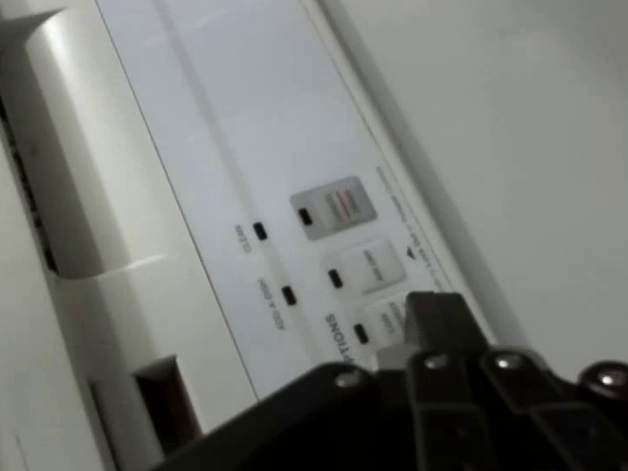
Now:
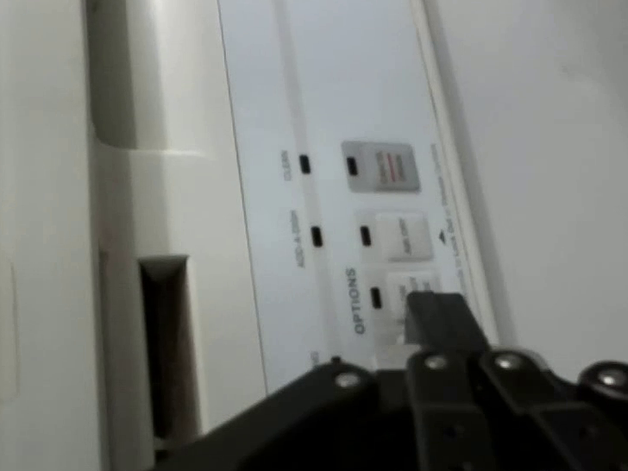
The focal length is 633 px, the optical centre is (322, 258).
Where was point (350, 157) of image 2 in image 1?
[301, 209]
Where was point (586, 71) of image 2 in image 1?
[524, 25]
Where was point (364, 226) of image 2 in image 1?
[331, 270]
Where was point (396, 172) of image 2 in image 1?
[349, 207]
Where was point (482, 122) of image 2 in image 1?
[427, 120]
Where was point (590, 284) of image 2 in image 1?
[581, 238]
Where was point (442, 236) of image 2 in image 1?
[409, 253]
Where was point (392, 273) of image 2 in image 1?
[370, 304]
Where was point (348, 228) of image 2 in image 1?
[317, 276]
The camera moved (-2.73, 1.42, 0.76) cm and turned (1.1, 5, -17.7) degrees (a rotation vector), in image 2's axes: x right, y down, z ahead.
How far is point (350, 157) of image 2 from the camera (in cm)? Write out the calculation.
Same point in image 1: (301, 209)
Lens distortion: small
Without the rotation = (301, 209) rotated by (-1.1, -5, 17.7) degrees = (260, 208)
Disparity in x = 260 - 350 = -90 px
Pixels from centre = 260 - 322 = -62 px
Depth = (focal length × move right - pixels from centre × move ahead) / disparity = (633 × (-2.73) - (-62) × 0.76) / (-90) = (-1728.09 - (-47.12)) / (-90) = -1680.97 / (-90) = 18.7 cm
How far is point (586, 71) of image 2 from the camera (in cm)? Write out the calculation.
Same point in image 1: (524, 25)
Lens distortion: small
Without the rotation = (524, 25) rotated by (-1.1, -5, 17.7) degrees = (521, 106)
Disparity in x = 521 - 586 = -65 px
Pixels from centre = 521 - 322 = 199 px
Depth = (focal length × move right - pixels from centre × move ahead) / disparity = (633 × (-2.73) - 199 × 0.76) / (-65) = (-1728.09 - 151.24) / (-65) = -1879.33 / (-65) = 28.9 cm
